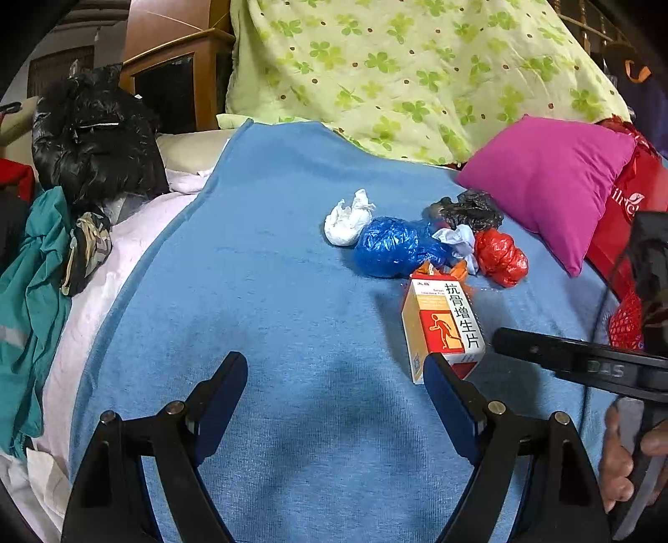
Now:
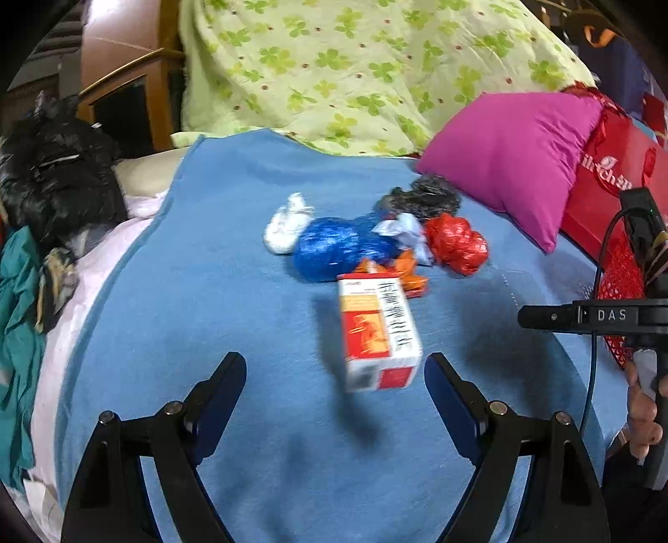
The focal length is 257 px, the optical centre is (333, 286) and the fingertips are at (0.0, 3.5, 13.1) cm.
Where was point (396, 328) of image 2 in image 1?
[464, 328]
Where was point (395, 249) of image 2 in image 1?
[451, 256]
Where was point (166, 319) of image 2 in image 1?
[212, 299]
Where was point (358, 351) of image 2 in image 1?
[439, 346]
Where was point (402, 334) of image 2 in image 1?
[470, 333]
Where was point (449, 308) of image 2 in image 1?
[492, 316]
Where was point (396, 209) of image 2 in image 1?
[446, 218]
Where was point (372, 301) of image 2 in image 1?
[441, 302]
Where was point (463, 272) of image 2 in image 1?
[504, 284]
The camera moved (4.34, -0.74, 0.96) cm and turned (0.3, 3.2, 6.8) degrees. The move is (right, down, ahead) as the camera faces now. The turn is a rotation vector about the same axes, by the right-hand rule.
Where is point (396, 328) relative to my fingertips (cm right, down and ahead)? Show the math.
Same point in image 1: (464, 328)
Lens distortion: too large to triangulate
Depth by eye ≈ 16.4 cm
Right of the camera = (x - centre x) · depth / focal length = (396 - 333) · 16.4 / 257 = 4.0 cm
Down from the camera = (y - centre y) · depth / focal length = (328 - 286) · 16.4 / 257 = 2.7 cm
From the fingertips = (right, down, depth) - fingertips = (4.0, 2.7, 16.4) - (0.0, 3.5, 13.1) = (4.0, -0.8, 3.3) cm
If I closed now, would that point be between the fingertips? no
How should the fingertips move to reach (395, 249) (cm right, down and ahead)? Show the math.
Same point in image 1: (451, 256)
Lens distortion: too large to triangulate
Depth by eye ≈ 24.2 cm
Right of the camera ≈ 6.1 cm
Down from the camera ≈ -3.6 cm
From the fingertips = (right, down, depth) - fingertips = (6.1, -3.6, 24.2) - (0.0, 3.5, 13.1) = (6.1, -7.1, 11.1) cm
If I closed now, would that point be between the fingertips? no
